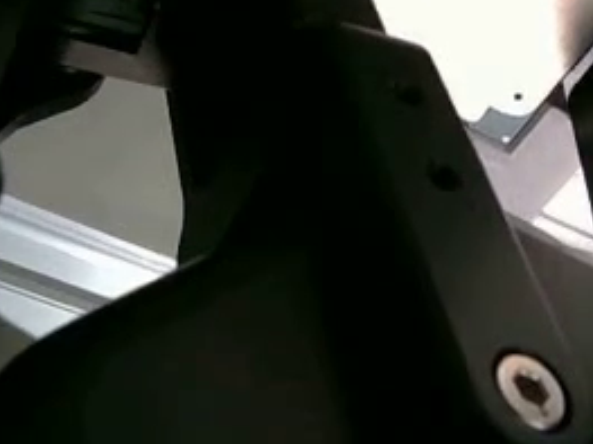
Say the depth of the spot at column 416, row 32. 14.7 cm
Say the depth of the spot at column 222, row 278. 7.7 cm
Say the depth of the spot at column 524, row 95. 15.5 cm
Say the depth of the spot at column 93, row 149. 19.0 cm
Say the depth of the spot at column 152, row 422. 6.5 cm
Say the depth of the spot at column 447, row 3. 14.3 cm
